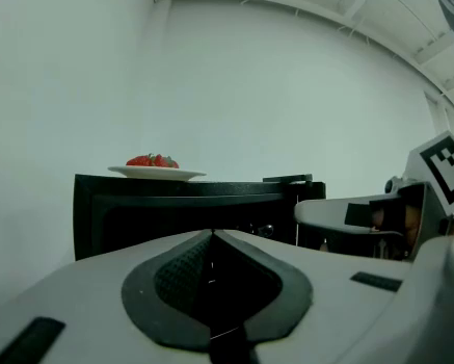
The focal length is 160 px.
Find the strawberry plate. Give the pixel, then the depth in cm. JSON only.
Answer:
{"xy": [153, 170], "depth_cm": 17.1}

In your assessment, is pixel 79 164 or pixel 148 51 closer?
pixel 79 164

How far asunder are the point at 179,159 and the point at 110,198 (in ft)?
2.625

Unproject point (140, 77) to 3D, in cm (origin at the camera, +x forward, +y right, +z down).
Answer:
(81.7, -58.1, -69.2)

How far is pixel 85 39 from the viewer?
1.126ft

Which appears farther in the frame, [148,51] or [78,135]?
[148,51]

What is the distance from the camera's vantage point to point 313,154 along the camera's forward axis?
1.082 metres

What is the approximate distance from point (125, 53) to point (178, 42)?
0.458 metres

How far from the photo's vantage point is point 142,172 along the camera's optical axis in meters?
0.170

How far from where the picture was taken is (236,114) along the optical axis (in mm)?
980

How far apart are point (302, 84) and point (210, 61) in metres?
0.759

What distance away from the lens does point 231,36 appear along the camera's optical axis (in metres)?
0.958

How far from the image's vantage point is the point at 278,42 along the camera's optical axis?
1021mm

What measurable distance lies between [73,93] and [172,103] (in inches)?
23.85

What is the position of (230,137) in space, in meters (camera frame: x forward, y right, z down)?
(0.978, 0.023, -0.281)

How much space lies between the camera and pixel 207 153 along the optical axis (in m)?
0.956

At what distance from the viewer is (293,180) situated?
287mm

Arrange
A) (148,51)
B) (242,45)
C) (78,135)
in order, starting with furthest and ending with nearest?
(242,45) → (148,51) → (78,135)
